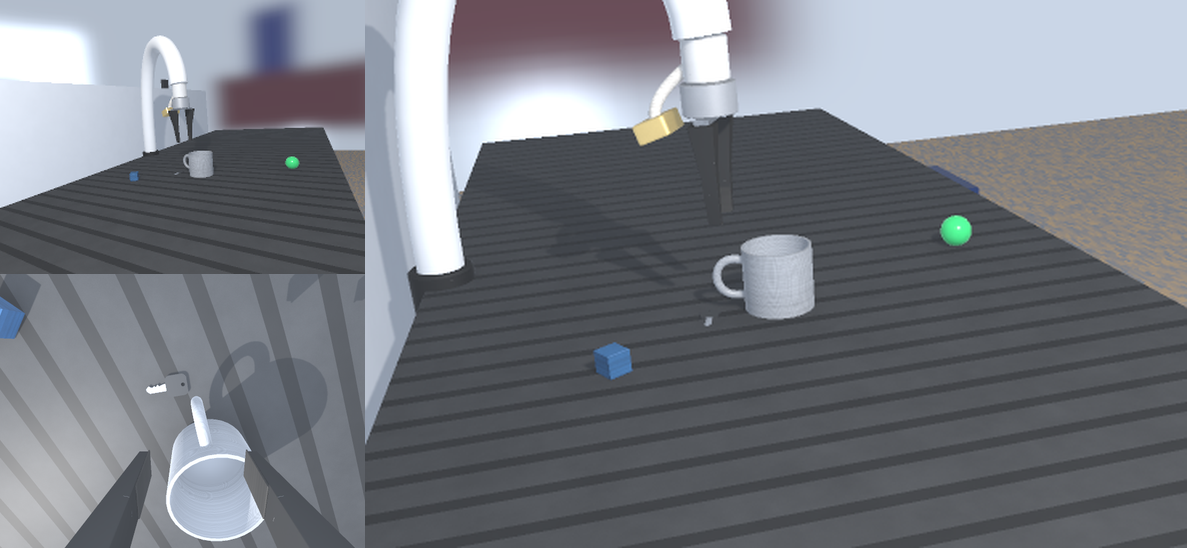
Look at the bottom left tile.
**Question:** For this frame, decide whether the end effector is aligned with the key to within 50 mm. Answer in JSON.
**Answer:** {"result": true}

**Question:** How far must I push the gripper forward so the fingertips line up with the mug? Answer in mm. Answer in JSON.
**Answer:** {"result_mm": 116}

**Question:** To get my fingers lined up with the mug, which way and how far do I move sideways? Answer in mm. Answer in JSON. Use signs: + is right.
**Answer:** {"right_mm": 23}

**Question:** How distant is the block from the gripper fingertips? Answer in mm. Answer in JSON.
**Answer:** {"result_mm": 204}

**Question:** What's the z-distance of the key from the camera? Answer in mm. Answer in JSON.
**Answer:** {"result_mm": 215}

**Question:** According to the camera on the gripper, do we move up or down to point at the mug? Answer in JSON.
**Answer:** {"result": "down"}

